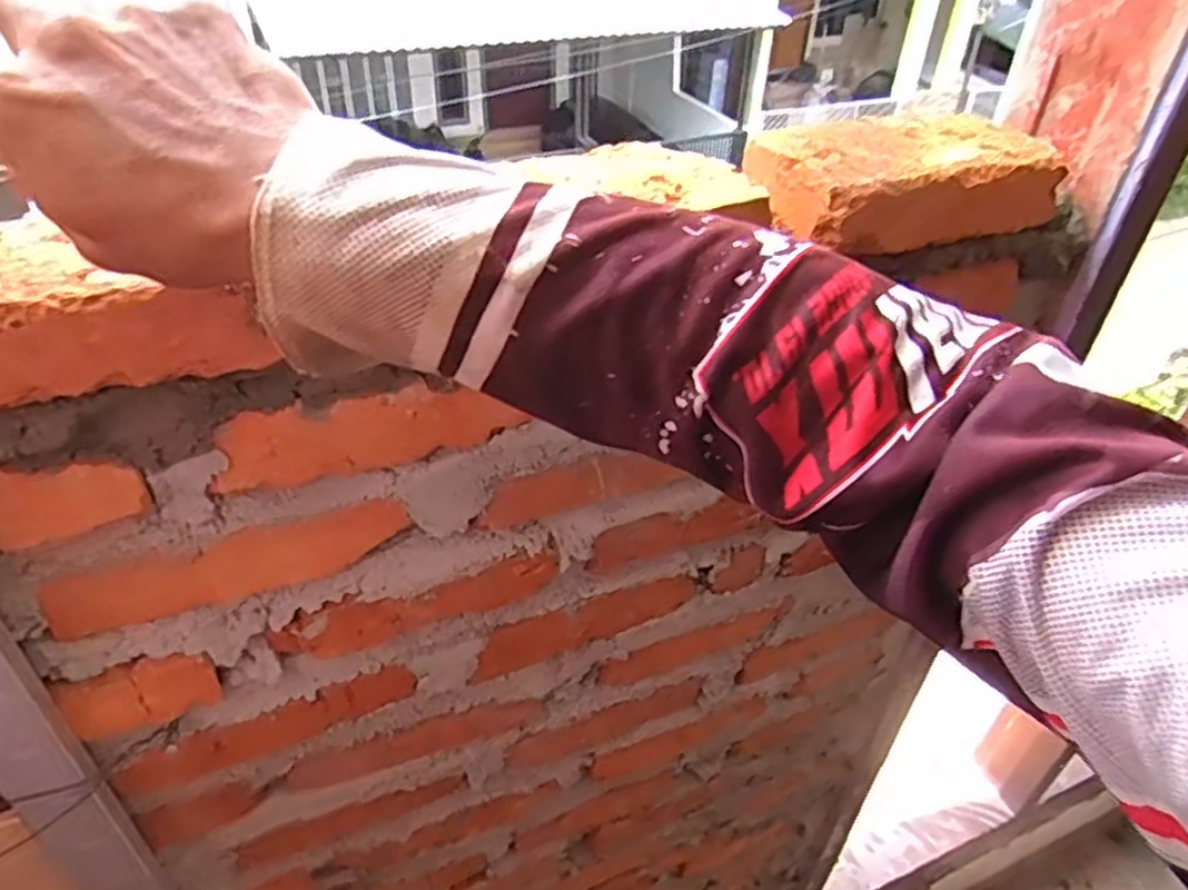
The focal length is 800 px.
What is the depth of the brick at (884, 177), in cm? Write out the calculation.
Endpoints: (751, 181), (1061, 156)
Physical size ≈ 20.5 cm
Apparent size = √((1061 − 751)² + (181 − 156)²) = 311 px
Depth = focal length × physical size ÷ apparent size = 800 × 20.5 ÷ 311 = 52.7 cm
